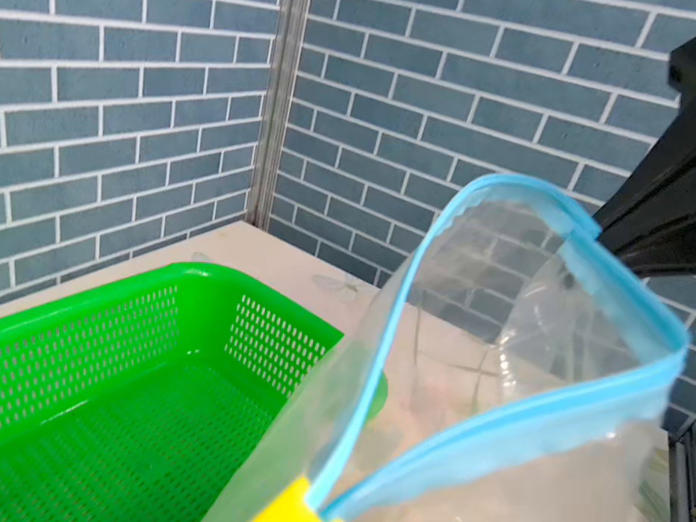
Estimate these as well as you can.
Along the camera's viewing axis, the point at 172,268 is twenty inches out.
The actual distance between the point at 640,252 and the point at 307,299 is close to twenty-two inches.
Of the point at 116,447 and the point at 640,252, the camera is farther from the point at 116,447.
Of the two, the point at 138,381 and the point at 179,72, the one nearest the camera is the point at 138,381.
